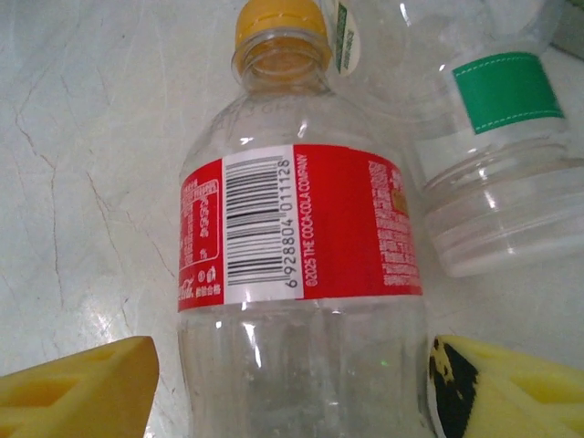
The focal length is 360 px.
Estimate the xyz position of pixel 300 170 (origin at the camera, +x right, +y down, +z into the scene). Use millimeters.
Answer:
(3, -10, 72)

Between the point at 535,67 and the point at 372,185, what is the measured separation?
0.176 ft

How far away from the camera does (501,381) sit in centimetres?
6.6

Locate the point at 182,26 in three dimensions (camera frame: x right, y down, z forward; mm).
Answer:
(-48, -89, 163)

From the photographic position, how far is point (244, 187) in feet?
0.238

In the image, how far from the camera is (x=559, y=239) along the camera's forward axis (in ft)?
0.251

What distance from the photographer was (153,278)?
13.4 cm

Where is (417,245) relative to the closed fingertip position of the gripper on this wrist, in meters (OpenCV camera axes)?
(0.044, -0.026, 0.031)

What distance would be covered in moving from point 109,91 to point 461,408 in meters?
0.173

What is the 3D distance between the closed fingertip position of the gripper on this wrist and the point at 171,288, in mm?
60

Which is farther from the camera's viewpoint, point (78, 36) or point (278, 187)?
point (78, 36)

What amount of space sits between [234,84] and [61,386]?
0.405 feet

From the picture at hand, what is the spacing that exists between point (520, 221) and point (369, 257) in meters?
0.039

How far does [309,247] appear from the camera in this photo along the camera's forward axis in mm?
67

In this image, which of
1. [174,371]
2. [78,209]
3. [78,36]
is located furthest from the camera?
[78,36]

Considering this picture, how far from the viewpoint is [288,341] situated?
0.213 ft

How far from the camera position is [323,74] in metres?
0.107

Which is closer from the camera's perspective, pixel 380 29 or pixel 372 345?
pixel 372 345

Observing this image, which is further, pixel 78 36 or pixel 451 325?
pixel 78 36

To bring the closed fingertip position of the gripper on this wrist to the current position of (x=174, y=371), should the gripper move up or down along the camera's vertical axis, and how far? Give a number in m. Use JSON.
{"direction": "down", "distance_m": 0.018}

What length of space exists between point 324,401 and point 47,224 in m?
0.136

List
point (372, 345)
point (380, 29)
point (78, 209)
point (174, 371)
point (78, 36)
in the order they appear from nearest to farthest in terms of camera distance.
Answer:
point (372, 345) → point (380, 29) → point (174, 371) → point (78, 209) → point (78, 36)

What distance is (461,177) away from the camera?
0.084 metres

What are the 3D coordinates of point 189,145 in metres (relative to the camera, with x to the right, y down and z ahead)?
(-0.040, -0.031, 0.147)

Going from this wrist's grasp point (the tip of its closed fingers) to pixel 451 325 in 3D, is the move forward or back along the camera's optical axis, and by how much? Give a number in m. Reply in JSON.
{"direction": "forward", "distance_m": 0.024}

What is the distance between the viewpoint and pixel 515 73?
0.278 feet

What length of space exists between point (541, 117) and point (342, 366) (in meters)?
0.072
